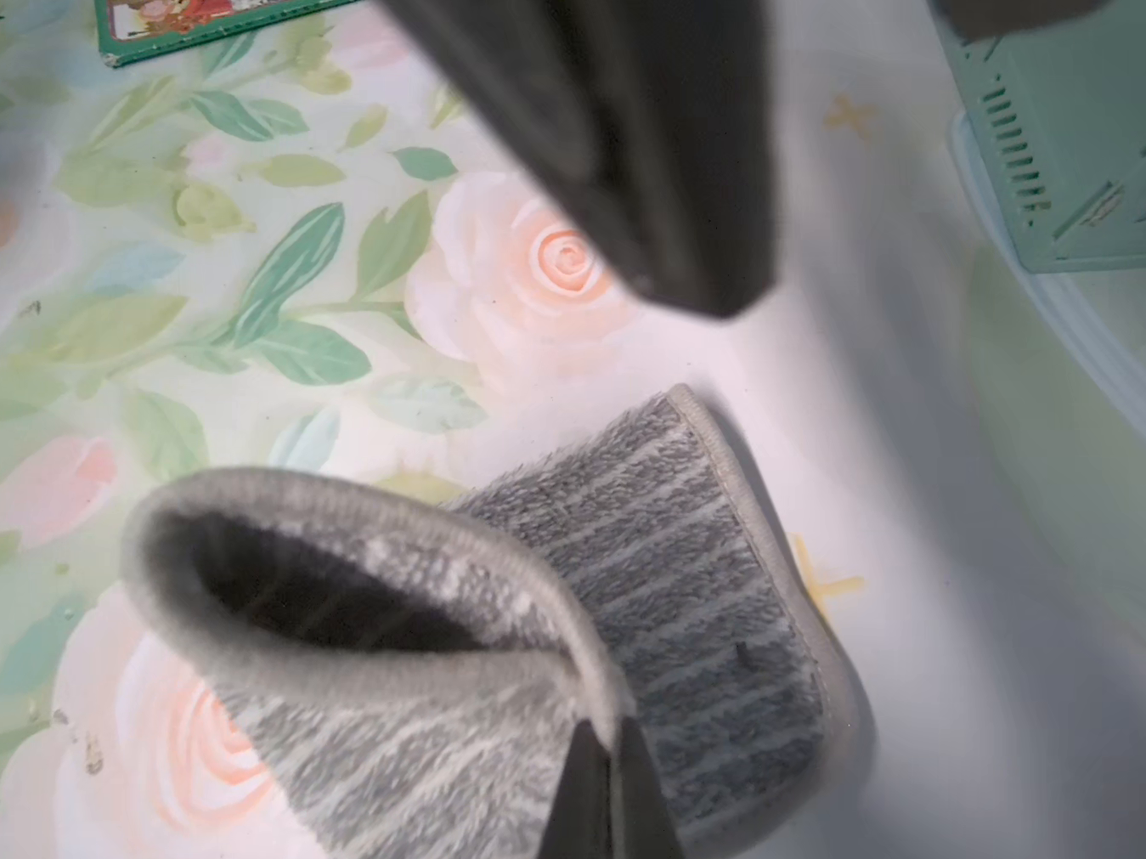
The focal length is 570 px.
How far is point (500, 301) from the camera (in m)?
0.212
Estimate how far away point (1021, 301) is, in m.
0.208
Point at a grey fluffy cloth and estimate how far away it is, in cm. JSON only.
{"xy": [639, 602], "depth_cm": 17.3}
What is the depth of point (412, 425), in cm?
19.6
